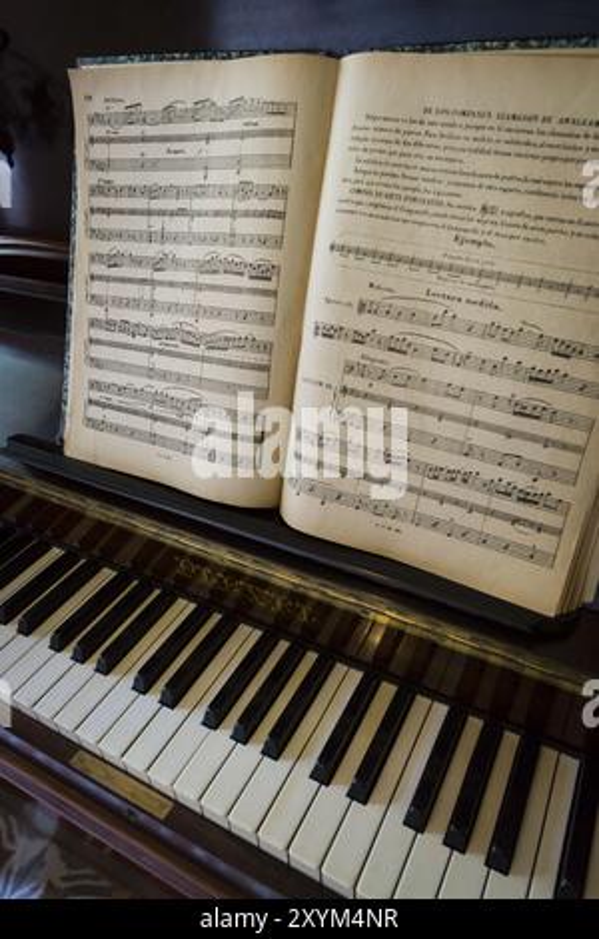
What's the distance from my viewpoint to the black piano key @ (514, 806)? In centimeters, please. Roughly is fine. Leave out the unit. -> 42
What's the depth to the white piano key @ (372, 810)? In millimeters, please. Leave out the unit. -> 429
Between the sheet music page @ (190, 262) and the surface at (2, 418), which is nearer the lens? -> sheet music page @ (190, 262)
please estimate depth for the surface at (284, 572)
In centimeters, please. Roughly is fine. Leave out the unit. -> 48
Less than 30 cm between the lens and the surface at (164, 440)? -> No
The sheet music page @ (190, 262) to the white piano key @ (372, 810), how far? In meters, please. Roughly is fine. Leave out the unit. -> 0.38
